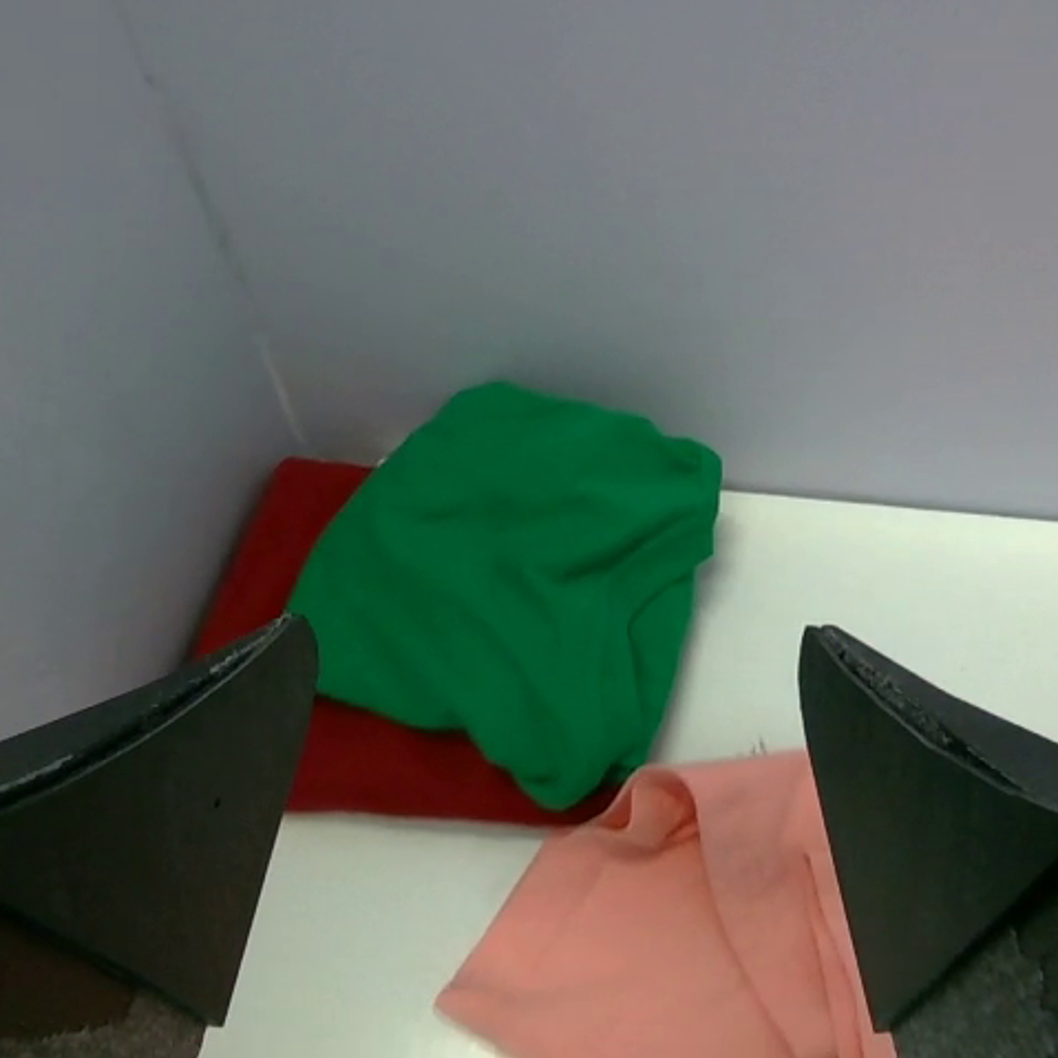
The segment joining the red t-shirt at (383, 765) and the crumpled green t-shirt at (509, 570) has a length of 10.5 cm.
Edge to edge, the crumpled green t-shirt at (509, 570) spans 18.5 cm.
